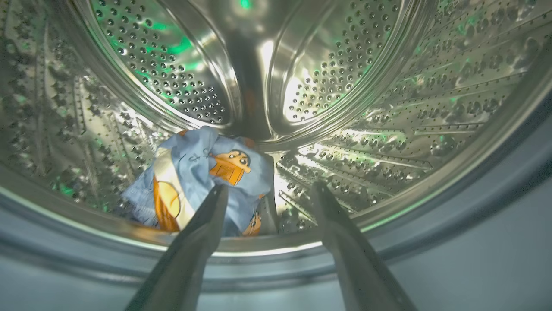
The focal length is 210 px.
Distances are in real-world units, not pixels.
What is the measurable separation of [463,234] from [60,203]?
248 millimetres

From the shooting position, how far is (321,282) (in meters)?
0.15

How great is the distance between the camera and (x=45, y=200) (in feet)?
0.44

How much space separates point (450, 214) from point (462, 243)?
0.049 ft

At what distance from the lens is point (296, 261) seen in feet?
0.53

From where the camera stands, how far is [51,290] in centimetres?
11.1

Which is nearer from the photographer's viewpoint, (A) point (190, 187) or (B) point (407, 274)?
(B) point (407, 274)

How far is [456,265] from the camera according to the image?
3.98 inches

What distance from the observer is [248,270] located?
0.16 meters

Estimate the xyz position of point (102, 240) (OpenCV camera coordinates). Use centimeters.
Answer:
(-12.5, 6.5, 14.9)

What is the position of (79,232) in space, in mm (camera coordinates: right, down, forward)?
(-136, 57, 141)

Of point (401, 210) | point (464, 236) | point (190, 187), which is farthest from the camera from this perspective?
point (190, 187)

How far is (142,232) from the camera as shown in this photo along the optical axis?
0.542 ft

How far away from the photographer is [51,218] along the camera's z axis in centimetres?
13.3

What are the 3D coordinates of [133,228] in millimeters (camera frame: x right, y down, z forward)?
(-113, 62, 165)

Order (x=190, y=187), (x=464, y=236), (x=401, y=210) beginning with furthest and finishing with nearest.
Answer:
(x=190, y=187)
(x=401, y=210)
(x=464, y=236)

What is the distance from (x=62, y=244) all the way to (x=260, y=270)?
5.30 inches

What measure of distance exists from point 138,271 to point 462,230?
20.2 cm

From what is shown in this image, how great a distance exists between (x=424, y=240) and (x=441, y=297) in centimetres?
2.8

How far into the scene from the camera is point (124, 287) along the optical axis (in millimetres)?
135

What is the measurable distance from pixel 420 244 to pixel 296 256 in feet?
0.28
